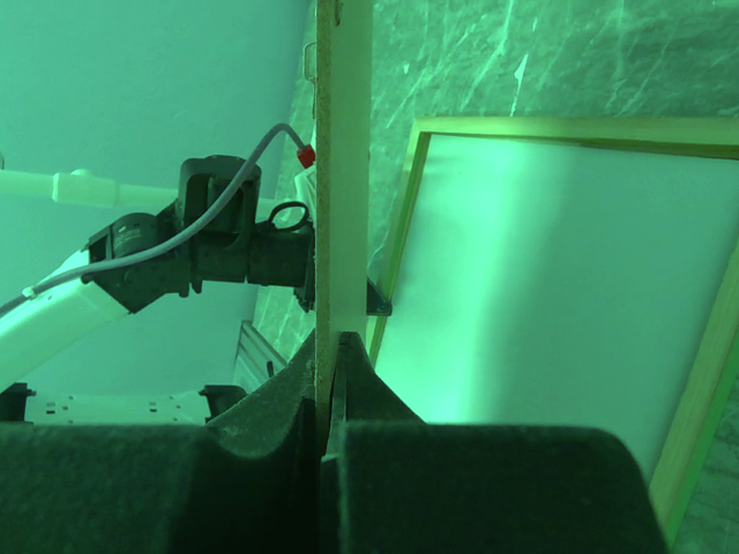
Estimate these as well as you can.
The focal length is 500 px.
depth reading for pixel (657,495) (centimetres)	30.5
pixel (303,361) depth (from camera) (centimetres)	11.2
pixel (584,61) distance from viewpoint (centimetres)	38.3
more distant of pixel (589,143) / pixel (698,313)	pixel (589,143)
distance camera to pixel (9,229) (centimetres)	71.5
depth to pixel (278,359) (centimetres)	79.8
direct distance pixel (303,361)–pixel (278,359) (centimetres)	70.7
